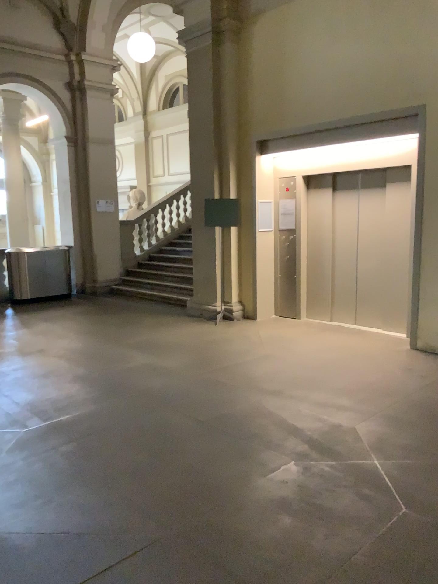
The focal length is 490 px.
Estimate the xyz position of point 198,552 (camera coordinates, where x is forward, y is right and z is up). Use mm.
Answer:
(2246, -91, -1231)

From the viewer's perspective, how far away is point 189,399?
4.11 meters

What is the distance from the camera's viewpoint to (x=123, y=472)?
2.94 meters

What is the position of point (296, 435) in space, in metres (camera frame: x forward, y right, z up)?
(3.40, 0.55, -1.05)

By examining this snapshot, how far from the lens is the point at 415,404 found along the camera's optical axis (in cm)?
388

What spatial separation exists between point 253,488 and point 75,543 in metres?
0.99

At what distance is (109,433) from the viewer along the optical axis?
346cm

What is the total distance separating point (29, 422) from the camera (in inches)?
144

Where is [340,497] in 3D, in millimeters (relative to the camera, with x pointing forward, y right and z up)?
(2654, 665, -1156)

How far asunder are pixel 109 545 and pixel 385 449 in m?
1.83

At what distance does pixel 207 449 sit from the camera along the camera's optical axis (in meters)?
3.22

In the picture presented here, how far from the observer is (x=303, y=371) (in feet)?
15.5

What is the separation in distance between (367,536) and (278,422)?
1.33 meters

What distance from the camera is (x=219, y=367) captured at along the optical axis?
4.95m

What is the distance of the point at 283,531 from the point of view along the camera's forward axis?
2379mm

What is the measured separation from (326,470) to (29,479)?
177 cm
